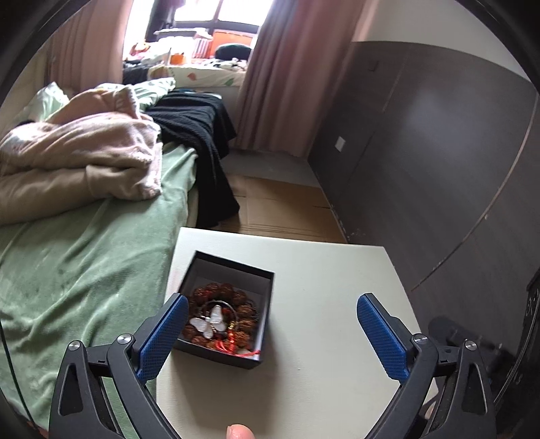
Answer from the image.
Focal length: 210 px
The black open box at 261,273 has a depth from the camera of 255 mm.
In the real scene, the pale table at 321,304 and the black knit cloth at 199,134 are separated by 600 mm, point to point.
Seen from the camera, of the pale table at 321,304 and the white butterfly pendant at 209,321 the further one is the pale table.
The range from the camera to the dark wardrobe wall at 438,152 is 549 mm.
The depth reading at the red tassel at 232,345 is 197 mm.
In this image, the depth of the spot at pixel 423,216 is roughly 640 mm.
